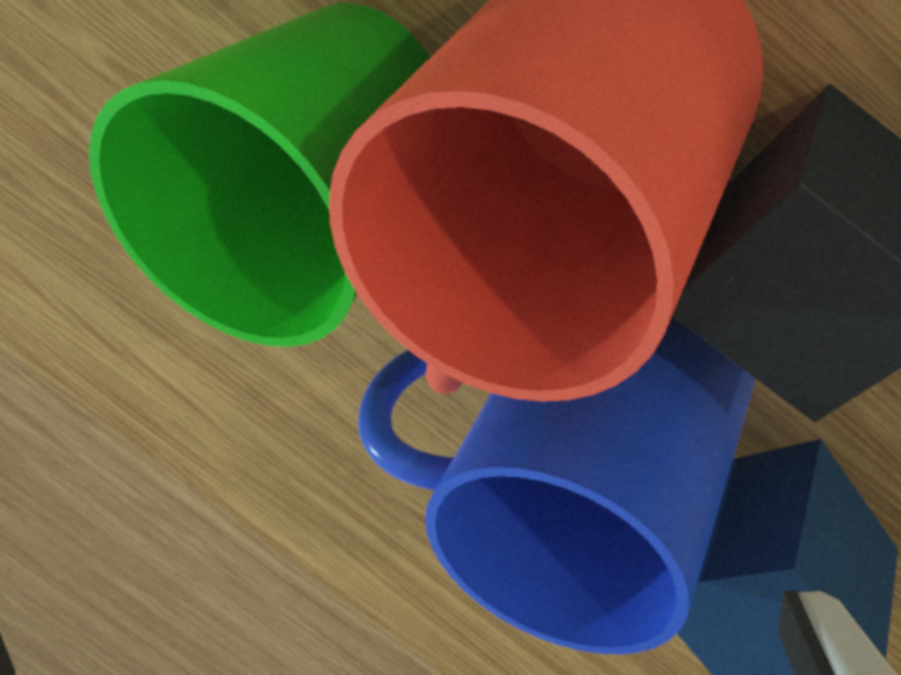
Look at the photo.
The left/right displacement of the cup @ (240, 184) relative to the tool tip is 0.05 m to the left.
The left/right displacement of the mug @ (559, 535) relative to the tool tip is 0.04 m to the right.
The left/right displacement of the block @ (786, 546) relative to the tool tip is 0.10 m to the right.
The left/right displacement of the mug @ (525, 208) relative to the tool tip is 0.03 m to the right.
